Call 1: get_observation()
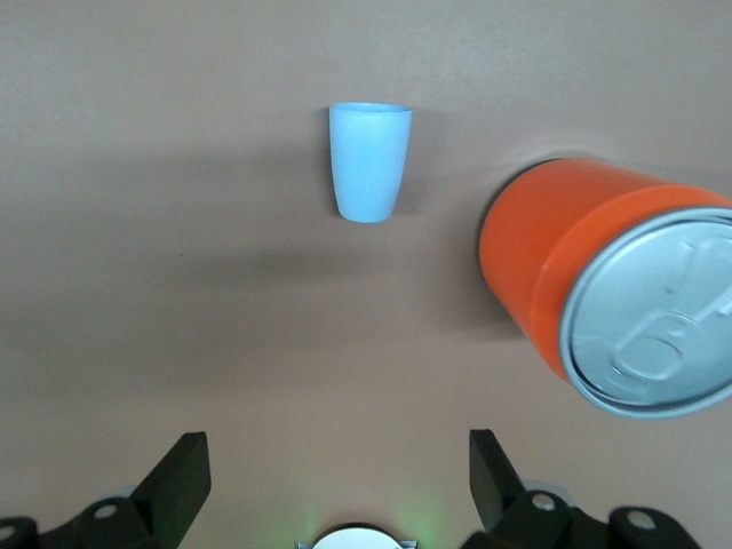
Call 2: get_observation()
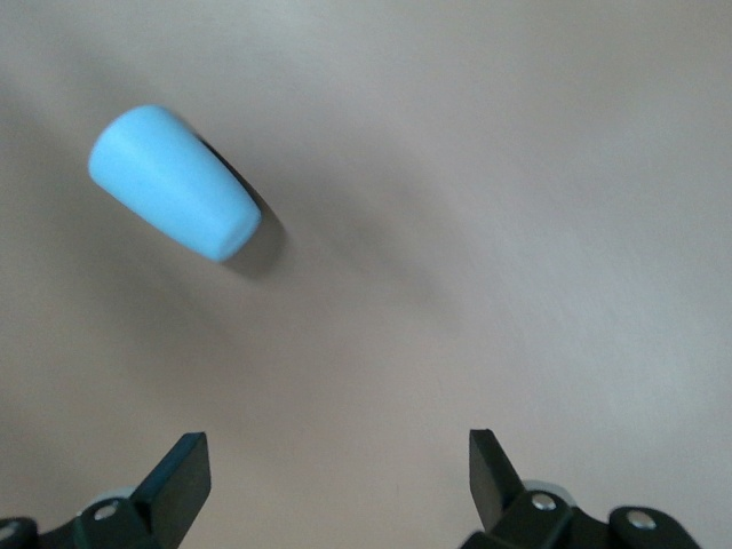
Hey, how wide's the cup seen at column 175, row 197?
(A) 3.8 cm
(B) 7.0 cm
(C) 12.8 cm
(B)

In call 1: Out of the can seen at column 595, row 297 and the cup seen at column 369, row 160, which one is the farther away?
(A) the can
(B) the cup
(B)

